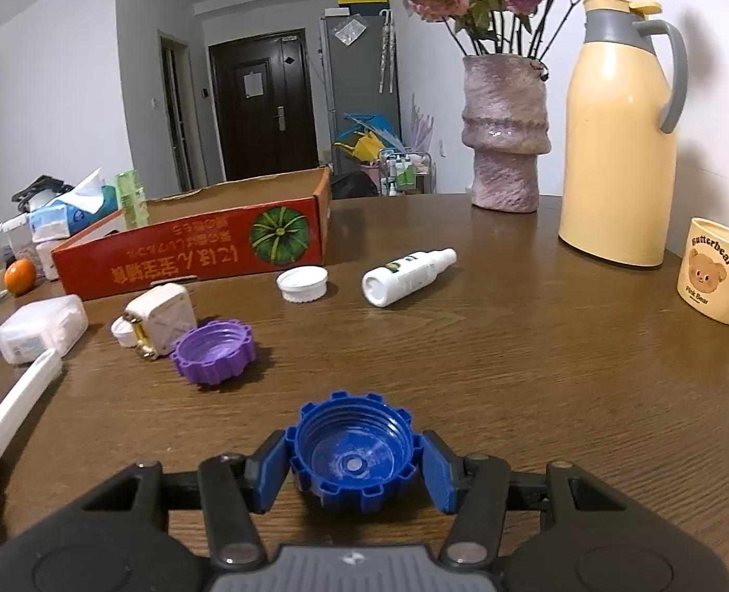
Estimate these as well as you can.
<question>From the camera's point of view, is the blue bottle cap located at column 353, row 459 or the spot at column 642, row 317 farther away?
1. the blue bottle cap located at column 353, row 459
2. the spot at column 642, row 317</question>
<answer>2</answer>
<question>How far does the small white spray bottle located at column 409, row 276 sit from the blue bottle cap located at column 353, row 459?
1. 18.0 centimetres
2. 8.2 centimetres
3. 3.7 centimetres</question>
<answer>1</answer>
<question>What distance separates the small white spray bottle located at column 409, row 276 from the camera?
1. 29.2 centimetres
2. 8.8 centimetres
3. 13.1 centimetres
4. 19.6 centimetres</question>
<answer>1</answer>
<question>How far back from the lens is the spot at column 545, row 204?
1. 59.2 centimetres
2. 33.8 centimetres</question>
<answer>1</answer>
